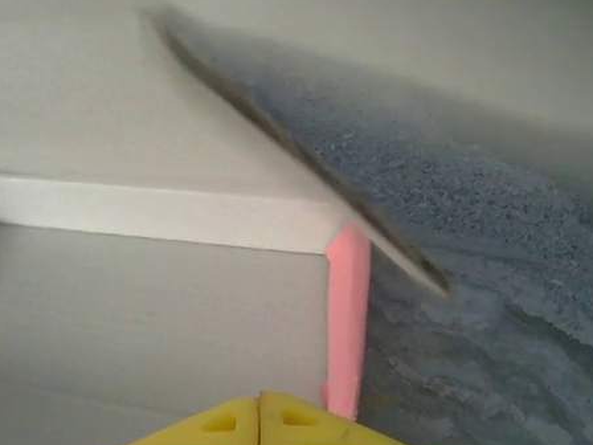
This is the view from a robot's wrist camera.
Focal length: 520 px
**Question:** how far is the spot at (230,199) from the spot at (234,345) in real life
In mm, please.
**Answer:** 47 mm

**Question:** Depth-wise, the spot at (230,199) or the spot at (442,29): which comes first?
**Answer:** the spot at (230,199)

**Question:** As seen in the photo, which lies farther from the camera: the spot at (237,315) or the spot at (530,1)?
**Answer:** the spot at (530,1)

